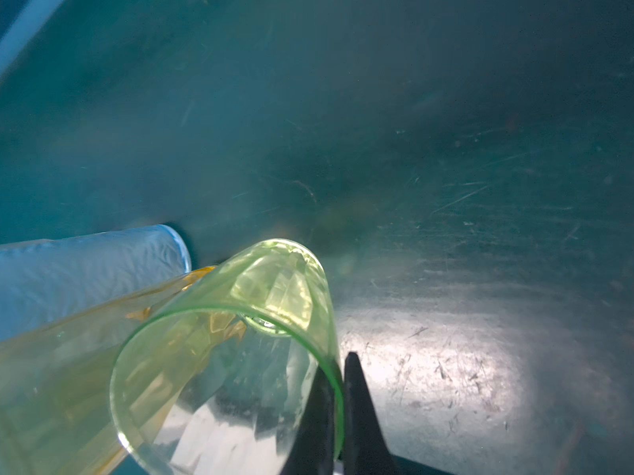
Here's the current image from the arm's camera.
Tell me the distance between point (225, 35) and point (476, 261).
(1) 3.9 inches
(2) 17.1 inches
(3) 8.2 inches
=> 3
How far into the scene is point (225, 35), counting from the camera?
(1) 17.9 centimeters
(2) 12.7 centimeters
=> 1
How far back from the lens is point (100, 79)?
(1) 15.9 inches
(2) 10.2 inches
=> 2
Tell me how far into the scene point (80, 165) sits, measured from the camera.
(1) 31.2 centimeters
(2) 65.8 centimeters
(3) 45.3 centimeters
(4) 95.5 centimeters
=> 1
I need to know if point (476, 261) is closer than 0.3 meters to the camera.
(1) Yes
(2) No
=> 1
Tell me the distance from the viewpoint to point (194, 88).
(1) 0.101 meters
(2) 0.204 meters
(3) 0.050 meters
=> 2
